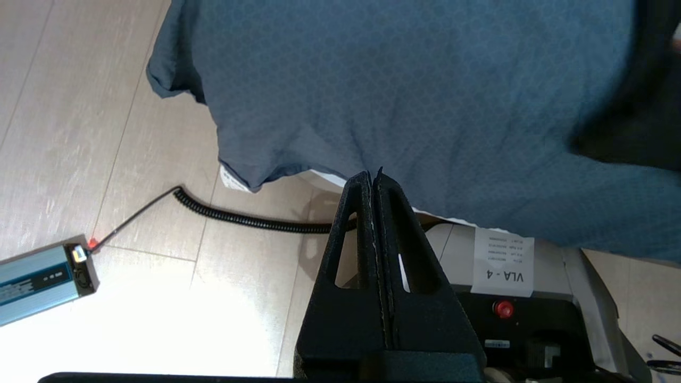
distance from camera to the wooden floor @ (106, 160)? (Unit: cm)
66.9 cm.
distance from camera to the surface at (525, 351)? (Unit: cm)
53.3 cm.
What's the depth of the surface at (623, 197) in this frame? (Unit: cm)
28.2 cm.
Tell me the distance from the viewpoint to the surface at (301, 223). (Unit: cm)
73.7 cm.
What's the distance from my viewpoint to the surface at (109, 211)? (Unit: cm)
67.1 cm.
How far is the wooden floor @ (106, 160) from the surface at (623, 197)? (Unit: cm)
79.6 cm.
